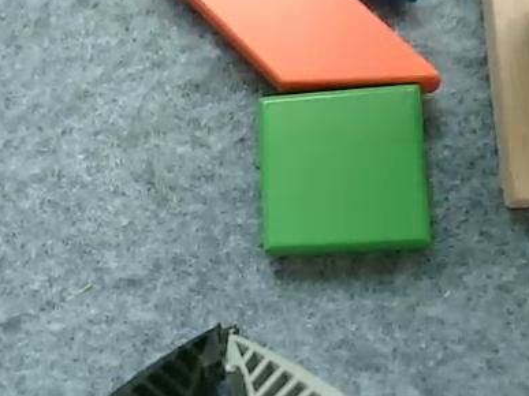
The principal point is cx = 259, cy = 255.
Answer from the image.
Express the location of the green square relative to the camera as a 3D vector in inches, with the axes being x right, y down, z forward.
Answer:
(0.7, -0.8, 5.1)
